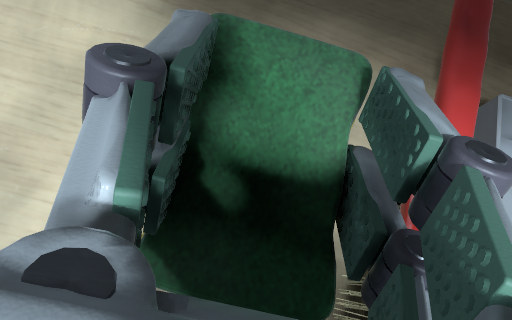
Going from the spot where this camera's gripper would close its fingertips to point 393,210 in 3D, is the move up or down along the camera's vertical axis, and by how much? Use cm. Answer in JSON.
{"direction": "down", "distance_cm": 2.2}

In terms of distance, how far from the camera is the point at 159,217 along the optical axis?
0.112 m

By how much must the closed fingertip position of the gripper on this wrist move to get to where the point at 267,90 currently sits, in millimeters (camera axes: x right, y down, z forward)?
(-3, -16, 13)

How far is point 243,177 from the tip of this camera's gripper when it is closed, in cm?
1.7

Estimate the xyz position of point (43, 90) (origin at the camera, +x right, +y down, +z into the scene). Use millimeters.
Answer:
(-138, -45, 271)

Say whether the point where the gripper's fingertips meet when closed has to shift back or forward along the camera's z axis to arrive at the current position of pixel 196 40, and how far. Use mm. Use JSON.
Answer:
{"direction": "back", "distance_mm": 24}

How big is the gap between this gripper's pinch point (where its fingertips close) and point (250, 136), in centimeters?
1.1

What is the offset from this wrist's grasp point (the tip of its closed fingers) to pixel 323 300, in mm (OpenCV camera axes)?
(13, 49, -5)

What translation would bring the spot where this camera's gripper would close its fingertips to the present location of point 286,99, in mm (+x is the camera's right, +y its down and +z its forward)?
(3, -13, 13)

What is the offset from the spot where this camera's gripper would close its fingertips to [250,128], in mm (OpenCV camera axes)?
(-9, -3, 8)

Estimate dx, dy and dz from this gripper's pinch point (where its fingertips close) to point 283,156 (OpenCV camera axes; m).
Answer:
(0.002, 0.006, 0.007)

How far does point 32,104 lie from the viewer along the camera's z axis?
0.267m

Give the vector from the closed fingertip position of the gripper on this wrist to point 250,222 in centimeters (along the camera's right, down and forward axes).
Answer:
(-0.9, 2.7, -0.1)

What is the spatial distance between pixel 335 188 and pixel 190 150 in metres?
0.048

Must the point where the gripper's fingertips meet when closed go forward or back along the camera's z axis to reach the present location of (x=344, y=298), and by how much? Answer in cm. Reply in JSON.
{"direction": "forward", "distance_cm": 13.4}

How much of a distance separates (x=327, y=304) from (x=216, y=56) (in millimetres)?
87

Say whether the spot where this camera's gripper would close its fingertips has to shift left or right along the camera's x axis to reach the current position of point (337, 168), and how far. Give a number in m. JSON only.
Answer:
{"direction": "right", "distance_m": 0.019}

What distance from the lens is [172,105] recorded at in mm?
93

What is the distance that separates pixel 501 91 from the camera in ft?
1.098

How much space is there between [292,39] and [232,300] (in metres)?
0.091
